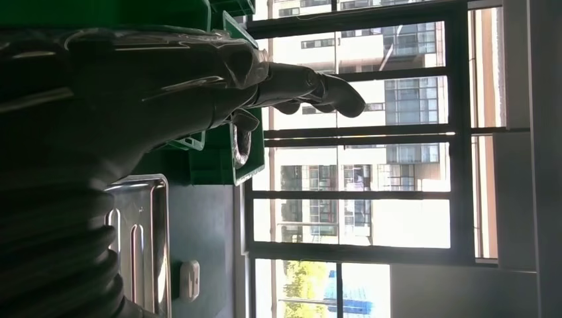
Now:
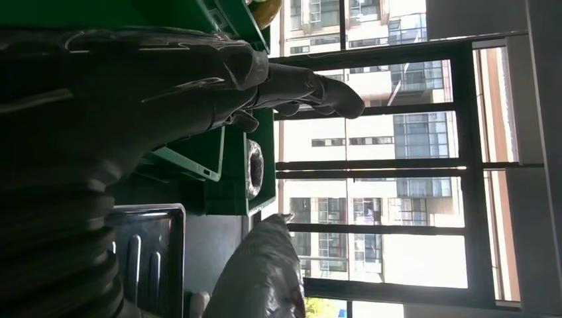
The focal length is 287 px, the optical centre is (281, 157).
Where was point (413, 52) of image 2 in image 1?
[407, 13]
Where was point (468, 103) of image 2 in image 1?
[460, 68]
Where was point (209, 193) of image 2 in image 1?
[194, 163]
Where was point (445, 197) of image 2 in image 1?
[433, 163]
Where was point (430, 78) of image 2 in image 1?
[423, 42]
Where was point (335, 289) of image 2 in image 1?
[325, 252]
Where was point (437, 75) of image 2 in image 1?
[430, 39]
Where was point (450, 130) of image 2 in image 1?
[440, 96]
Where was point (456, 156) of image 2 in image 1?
[445, 121]
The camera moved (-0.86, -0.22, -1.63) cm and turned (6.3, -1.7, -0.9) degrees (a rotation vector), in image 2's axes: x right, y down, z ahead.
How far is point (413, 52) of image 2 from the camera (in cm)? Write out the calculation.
Match in image 1: (407, 13)
Lens distortion: small
Without the rotation = (407, 13) rotated by (-6.3, 1.7, 0.9) degrees = (413, 51)
Parallax in y = 51 - 52 = -1 px, too small to triangulate
Depth ≈ 190.5 cm
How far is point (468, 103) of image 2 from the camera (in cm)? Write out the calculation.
Match in image 1: (460, 68)
Lens distortion: small
Without the rotation = (460, 68) rotated by (-6.3, 1.7, 0.9) degrees = (468, 103)
Parallax in x = 468 - 468 = 0 px, too small to triangulate
Depth ≈ 180.4 cm
